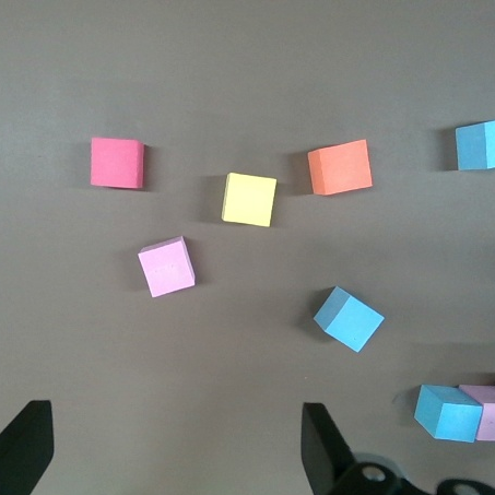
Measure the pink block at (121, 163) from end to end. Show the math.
Actual size ≈ 6.5 cm
Edges: (91, 162), (143, 164)
Size in the image = √((143 − 91)² + (164 − 162)²) = 52 px
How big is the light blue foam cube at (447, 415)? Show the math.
Actual size ≈ 8.1 cm
Edges: (443, 439), (453, 387)
Size in the image = √((453 − 443)² + (439 − 387)²) = 53 px
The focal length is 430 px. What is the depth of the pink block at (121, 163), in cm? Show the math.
Distance from the camera = focal length × actual size / size in the image = 430 × 6.5 / 52 = 53.8 cm
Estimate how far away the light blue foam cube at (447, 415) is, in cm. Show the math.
Distance from the camera = focal length × actual size / size in the image = 430 × 8.1 / 53 = 65.7 cm
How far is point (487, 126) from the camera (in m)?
0.537
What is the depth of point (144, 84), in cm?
57.7
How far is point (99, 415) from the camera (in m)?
0.668
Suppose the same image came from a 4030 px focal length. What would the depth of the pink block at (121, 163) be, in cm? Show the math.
Distance from the camera = focal length × actual size / size in the image = 4030 × 6.5 / 52 = 503.8 cm
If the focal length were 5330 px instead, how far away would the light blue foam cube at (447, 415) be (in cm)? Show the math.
Distance from the camera = focal length × actual size / size in the image = 5330 × 8.1 / 53 = 814.6 cm
